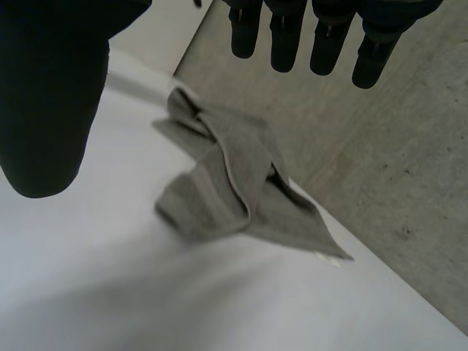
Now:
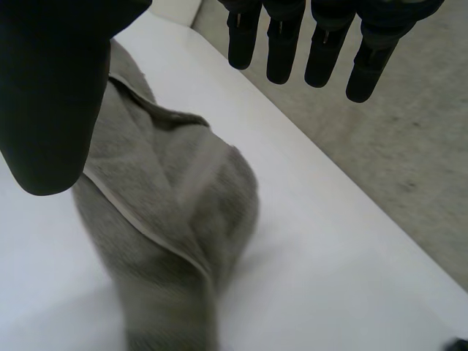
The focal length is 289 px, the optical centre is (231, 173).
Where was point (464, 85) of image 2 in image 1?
[448, 135]
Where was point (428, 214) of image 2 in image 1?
[428, 262]
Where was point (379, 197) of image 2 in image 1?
[376, 246]
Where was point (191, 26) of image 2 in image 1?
[174, 73]
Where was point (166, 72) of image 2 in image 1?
[156, 113]
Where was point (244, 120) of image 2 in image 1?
hidden
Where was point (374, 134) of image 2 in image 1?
[365, 181]
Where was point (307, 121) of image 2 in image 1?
[295, 168]
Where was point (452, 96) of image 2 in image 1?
[438, 145]
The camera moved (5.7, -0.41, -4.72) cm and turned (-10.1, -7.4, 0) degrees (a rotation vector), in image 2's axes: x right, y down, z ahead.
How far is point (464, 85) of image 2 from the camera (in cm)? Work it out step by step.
Match in image 1: (448, 135)
Lens distortion: small
Corrected for the turn = (448, 135) rotated by (10.1, 7.4, 0) degrees = (525, 73)
Shift in x = 525 - 464 = 61 px
Pixels from centre = 525 - 231 = 294 px
Depth = (focal length * move right - pixels from centre * move ahead) / shift = (289 * 5.7 - 294 * (-4.72)) / 61 = (1647.3 - (-1387.68)) / 61 = 3034.98 / 61 = 49.8 cm
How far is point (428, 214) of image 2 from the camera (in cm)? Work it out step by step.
Match in image 1: (428, 262)
Lens distortion: small
Corrected for the turn = (428, 262) rotated by (10.1, 7.4, 0) degrees = (479, 215)
Shift in x = 479 - 428 = 51 px
Pixels from centre = 479 - 231 = 248 px
Depth = (focal length * move right - pixels from centre * move ahead) / shift = (289 * 5.7 - 248 * (-4.72)) / 51 = (1647.3 - (-1170.56)) / 51 = 2817.86 / 51 = 55.3 cm
